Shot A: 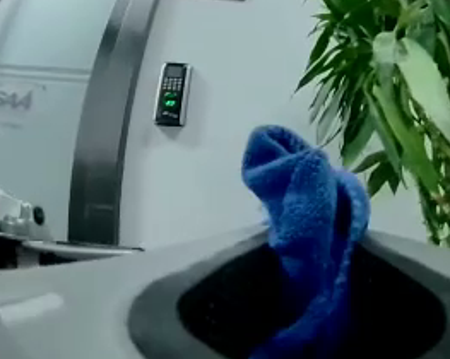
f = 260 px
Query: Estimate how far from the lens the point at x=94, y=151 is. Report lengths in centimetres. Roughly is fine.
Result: roughly 76 centimetres
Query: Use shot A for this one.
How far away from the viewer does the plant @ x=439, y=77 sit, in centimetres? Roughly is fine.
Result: roughly 20 centimetres
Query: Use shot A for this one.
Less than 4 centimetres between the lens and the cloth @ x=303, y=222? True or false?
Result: false
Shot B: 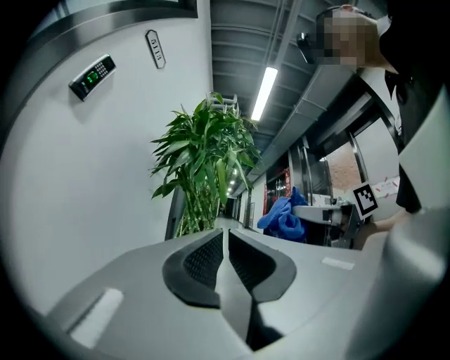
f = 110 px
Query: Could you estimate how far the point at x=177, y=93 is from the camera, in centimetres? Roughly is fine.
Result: roughly 71 centimetres
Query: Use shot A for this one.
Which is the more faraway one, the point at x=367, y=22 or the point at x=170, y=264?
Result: the point at x=367, y=22
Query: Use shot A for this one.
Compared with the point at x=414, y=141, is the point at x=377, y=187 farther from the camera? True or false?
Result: true
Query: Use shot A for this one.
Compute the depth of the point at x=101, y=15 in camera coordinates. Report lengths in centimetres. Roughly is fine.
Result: roughly 83 centimetres
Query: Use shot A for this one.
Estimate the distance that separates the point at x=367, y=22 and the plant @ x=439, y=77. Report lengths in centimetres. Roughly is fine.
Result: roughly 29 centimetres
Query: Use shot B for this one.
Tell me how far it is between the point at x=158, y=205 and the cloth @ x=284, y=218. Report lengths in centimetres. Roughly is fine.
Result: roughly 85 centimetres
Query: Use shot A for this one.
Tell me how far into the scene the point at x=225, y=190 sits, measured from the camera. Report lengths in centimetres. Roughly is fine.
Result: roughly 76 centimetres
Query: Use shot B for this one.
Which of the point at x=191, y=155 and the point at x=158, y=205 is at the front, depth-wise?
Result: the point at x=191, y=155
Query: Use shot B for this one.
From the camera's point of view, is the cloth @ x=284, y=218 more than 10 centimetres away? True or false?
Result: true
